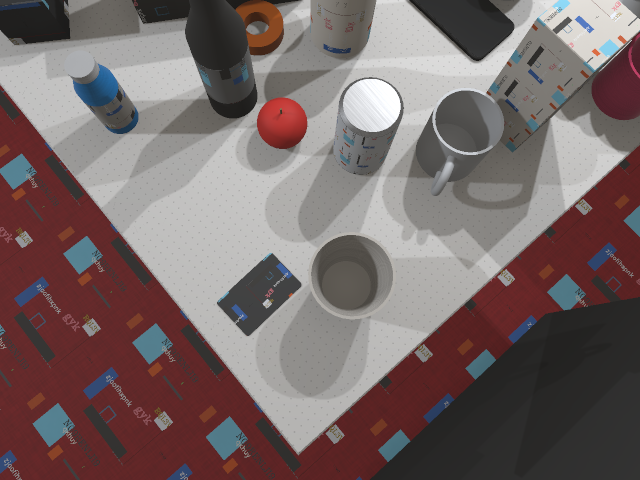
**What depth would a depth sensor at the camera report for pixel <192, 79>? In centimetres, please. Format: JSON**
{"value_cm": 67.5}

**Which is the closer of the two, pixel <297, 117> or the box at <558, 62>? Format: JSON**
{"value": "box at <558, 62>"}

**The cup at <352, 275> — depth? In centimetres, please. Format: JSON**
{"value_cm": 62.3}

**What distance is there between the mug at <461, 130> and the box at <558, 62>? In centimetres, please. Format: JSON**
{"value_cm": 17.3}

